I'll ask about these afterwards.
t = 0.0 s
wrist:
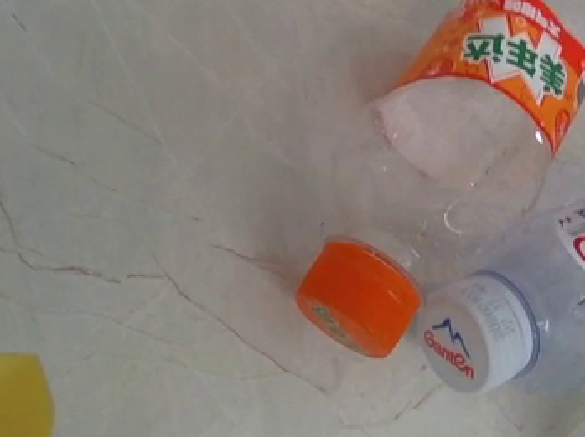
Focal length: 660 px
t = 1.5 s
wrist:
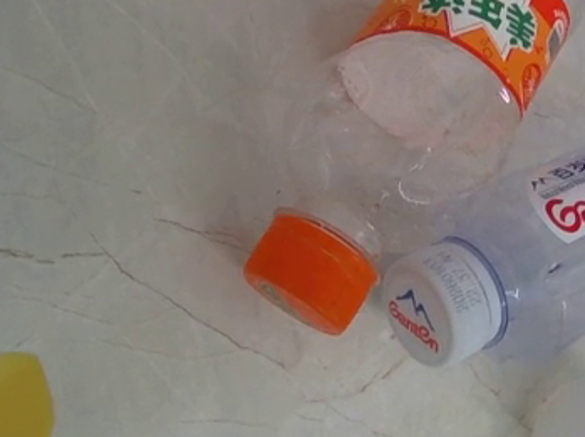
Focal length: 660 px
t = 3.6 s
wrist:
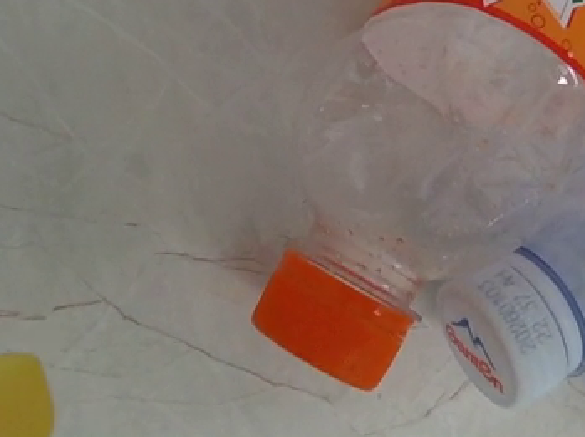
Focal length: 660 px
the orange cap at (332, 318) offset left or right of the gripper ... left by 8 mm
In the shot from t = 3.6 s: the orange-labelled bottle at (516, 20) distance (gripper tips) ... 69 mm
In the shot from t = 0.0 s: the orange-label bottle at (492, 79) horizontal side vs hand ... right
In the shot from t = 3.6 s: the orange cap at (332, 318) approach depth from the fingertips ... 28 mm
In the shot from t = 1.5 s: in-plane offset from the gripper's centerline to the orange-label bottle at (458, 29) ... right by 21 mm and up by 24 mm
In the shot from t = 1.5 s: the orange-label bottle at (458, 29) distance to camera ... 167 mm
